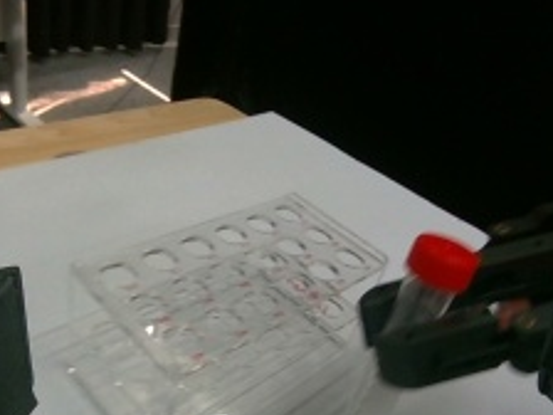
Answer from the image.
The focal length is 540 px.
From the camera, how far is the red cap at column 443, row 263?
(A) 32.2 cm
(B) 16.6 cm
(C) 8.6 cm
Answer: B
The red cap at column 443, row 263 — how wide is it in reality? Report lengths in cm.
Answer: 1.9 cm
